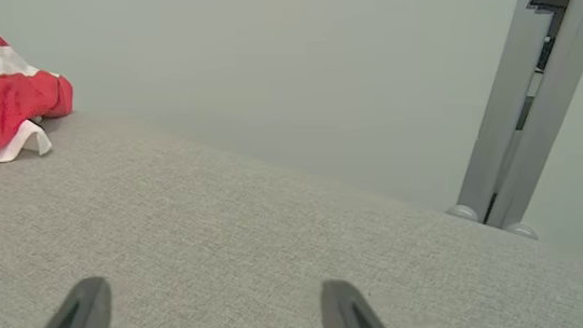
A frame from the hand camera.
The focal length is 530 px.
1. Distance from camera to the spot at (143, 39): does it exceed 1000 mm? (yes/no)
No.
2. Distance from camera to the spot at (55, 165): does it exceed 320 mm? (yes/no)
Yes.
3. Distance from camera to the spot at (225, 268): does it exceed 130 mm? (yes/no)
Yes.
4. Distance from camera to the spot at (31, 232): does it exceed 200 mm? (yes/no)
Yes.
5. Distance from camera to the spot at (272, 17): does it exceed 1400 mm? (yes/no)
No.
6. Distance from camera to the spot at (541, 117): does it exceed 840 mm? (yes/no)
No.
